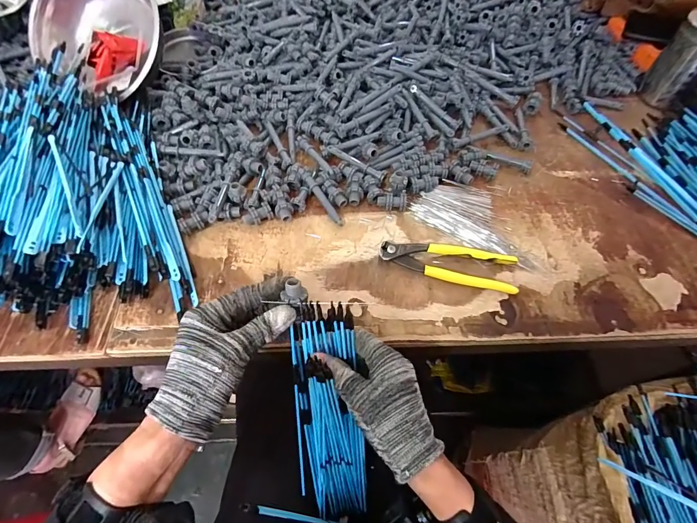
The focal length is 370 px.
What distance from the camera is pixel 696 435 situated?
40.5 centimetres

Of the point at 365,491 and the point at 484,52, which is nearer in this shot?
the point at 365,491

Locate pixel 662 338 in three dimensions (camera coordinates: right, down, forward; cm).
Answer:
(35.4, 8.7, 41.9)

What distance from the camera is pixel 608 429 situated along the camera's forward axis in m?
0.439

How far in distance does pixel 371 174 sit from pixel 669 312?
39.3cm

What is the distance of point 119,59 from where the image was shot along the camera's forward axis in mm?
554

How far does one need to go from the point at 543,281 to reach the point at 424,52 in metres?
0.428

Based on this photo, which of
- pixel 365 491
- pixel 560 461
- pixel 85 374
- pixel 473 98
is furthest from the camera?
pixel 85 374

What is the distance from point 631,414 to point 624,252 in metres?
0.195

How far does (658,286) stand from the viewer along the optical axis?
442 mm

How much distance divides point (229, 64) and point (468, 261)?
0.514 metres

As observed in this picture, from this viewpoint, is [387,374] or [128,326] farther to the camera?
[128,326]

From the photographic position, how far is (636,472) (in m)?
0.407

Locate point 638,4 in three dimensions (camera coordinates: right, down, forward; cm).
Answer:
(51.6, -45.8, 66.1)

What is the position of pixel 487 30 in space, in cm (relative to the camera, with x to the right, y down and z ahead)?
(25.1, -41.8, 67.2)

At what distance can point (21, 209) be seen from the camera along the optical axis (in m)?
0.386

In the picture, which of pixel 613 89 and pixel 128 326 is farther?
pixel 613 89

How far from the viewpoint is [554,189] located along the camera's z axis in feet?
1.701

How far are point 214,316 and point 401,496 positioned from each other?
9.02 inches

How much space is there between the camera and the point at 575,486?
0.486 m

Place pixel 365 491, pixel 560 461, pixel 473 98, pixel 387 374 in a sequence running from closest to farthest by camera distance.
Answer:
pixel 387 374 → pixel 365 491 → pixel 560 461 → pixel 473 98

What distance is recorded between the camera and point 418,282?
1.477 feet

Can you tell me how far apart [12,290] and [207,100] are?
1.194ft
